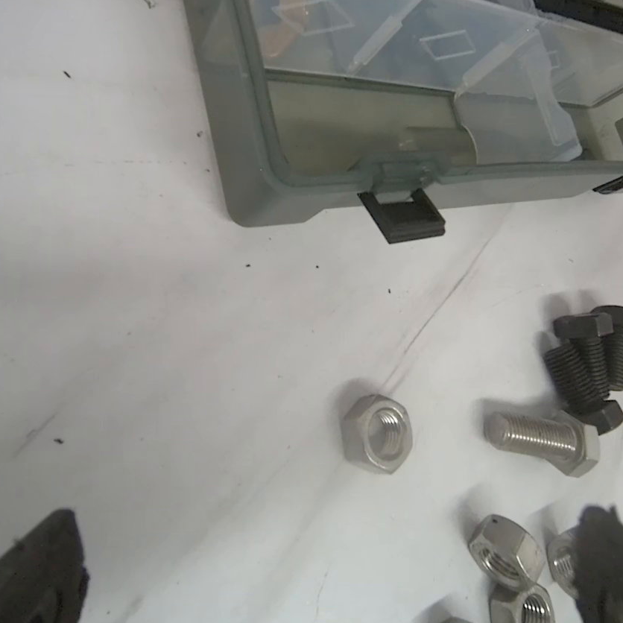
[request] If the items were listed from top to bottom as they appear in the image, would the matching nut @ (504, 550) come before the silver screw @ (563, 441)?
[reply] No
[request] To find the matching nut @ (504, 550) in a copy of this photo flipped top-to-bottom, should you look on the left or right?
[reply] Right
[request] Suppose a half-photo thumbnail must exclude the silver screw @ (563, 441). Which half, right or left, should it show?
[reply] Left
